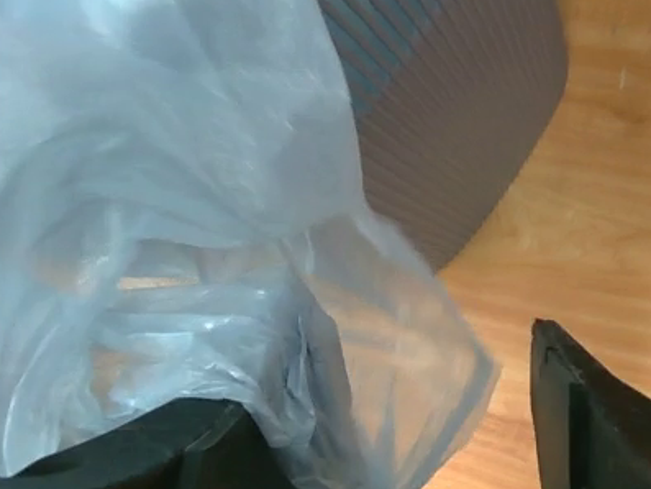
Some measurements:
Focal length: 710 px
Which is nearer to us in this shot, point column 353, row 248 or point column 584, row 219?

Point column 353, row 248

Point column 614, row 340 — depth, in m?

0.357 m

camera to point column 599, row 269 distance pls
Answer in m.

0.366 m

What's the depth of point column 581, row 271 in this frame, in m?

0.370 m

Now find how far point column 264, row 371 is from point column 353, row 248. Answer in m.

0.033 m

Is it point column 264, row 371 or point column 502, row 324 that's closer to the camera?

Point column 264, row 371

